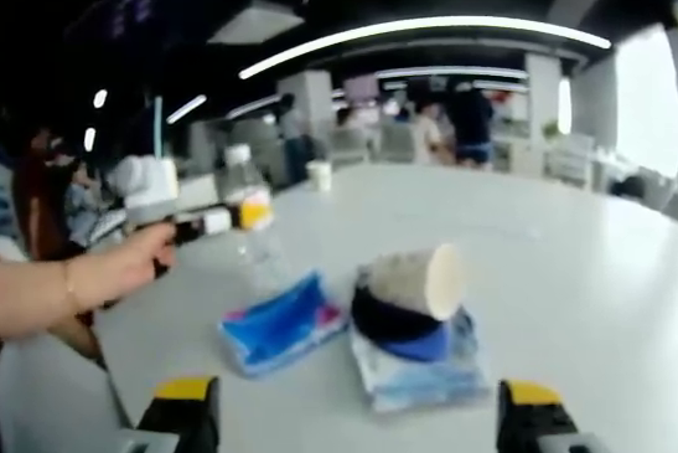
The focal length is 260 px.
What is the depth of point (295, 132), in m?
3.135
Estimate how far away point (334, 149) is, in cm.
282.5
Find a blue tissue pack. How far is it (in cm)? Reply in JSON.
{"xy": [272, 334], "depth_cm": 27.0}
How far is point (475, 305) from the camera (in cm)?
28.9
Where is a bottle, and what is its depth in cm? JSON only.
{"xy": [247, 192], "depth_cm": 30.8}
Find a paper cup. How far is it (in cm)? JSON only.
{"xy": [420, 282], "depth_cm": 21.7}
